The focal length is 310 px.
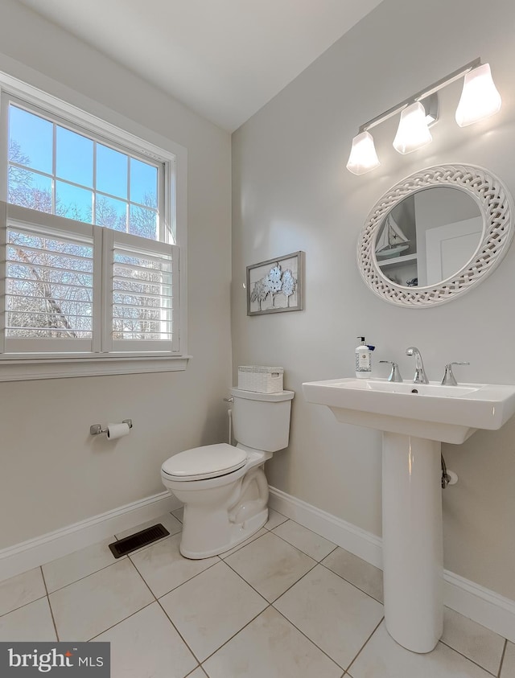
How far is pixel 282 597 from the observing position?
4.13 ft

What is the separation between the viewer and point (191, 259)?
207 centimetres

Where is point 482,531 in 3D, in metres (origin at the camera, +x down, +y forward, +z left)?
(0.73, 1.17, -0.86)

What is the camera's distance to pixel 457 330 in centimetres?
122

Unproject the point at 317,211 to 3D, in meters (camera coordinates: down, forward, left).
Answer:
(-0.72, 1.73, -0.34)

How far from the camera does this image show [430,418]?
87 centimetres

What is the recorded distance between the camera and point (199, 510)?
1519 mm

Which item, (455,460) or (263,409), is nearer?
(455,460)

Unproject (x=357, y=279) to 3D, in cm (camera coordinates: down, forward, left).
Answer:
(-30, 155, -50)

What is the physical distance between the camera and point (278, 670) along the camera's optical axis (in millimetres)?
982

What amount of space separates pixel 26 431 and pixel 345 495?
160 centimetres

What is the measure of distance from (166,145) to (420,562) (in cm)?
247

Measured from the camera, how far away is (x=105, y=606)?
4.00 feet

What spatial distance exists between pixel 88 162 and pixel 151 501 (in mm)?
2015

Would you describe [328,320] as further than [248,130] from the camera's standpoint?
No

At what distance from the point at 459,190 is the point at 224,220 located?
1522 millimetres

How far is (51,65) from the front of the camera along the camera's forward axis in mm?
1551

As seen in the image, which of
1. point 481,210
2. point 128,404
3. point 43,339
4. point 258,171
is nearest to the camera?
point 481,210

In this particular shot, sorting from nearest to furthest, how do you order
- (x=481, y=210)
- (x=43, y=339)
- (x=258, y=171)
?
(x=481, y=210), (x=43, y=339), (x=258, y=171)

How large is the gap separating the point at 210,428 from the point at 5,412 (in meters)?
1.15

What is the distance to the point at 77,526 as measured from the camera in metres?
1.57

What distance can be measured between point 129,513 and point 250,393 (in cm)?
96

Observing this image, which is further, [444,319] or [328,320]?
[328,320]
